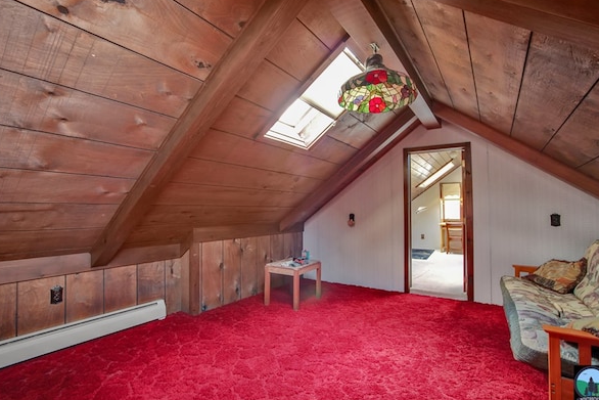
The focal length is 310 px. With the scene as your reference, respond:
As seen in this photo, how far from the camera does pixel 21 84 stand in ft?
3.90

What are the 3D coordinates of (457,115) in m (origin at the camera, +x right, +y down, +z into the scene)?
(1.56, -0.83, 3.05)

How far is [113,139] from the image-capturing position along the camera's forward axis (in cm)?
159

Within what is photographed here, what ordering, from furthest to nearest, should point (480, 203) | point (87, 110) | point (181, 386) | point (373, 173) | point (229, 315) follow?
point (373, 173) > point (480, 203) > point (229, 315) > point (181, 386) > point (87, 110)

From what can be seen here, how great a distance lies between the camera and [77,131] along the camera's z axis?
4.77 ft

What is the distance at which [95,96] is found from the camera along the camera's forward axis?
1.37 meters

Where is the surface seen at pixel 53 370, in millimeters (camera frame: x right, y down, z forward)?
(-1500, 1043, 1860)

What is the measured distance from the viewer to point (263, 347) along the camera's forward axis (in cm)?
219

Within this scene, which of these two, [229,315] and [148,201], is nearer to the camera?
[148,201]

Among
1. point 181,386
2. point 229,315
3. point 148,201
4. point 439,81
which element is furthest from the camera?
point 229,315

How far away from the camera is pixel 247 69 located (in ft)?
5.25

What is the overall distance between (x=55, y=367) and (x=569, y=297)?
354 cm

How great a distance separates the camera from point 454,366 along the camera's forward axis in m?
1.94

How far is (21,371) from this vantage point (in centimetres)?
184

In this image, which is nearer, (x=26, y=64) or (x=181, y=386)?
(x=26, y=64)

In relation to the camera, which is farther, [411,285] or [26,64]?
[411,285]

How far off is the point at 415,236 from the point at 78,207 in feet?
24.2

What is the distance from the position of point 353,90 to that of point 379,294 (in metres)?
2.75

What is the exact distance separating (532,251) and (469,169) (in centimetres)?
103

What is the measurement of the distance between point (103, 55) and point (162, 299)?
2241 mm

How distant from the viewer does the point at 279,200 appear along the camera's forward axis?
3.40 m

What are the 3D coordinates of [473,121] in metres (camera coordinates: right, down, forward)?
(1.69, -0.76, 3.00)

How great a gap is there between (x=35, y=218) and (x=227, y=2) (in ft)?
5.27
